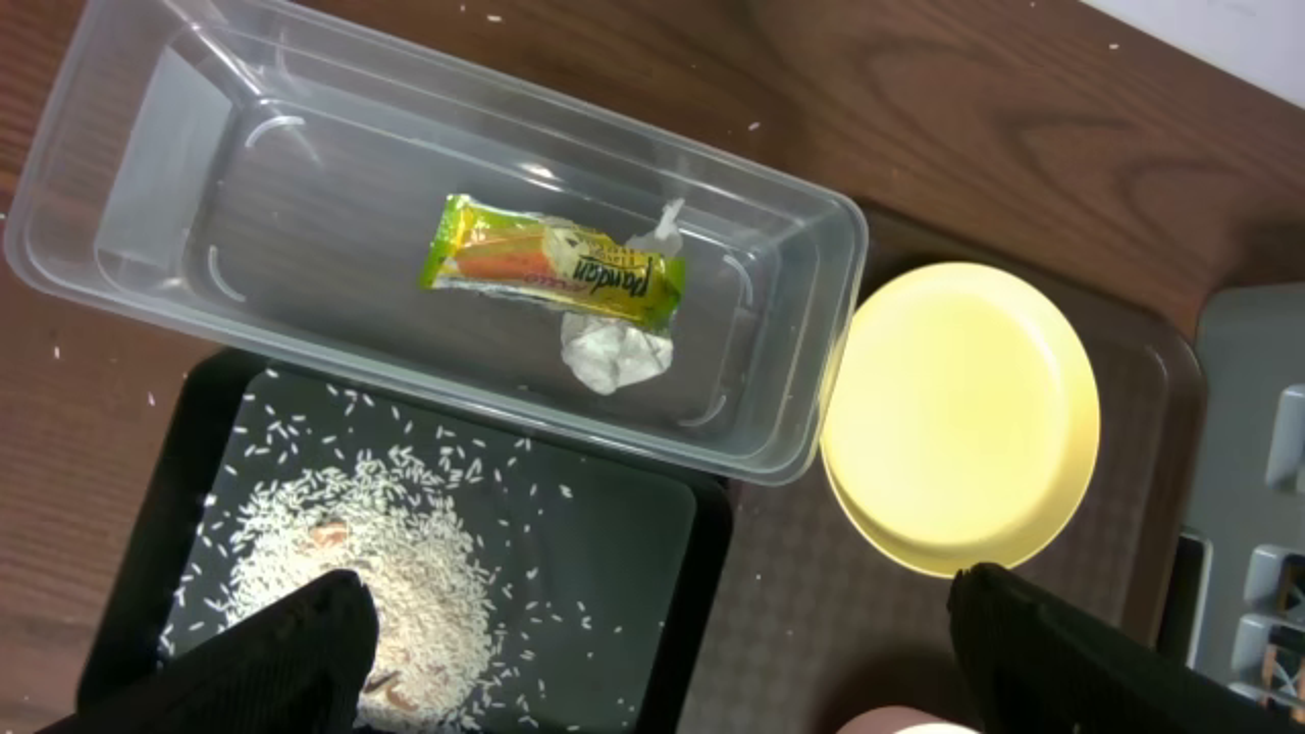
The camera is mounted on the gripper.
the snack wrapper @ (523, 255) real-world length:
5 inches.
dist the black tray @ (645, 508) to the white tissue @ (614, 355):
4 inches.
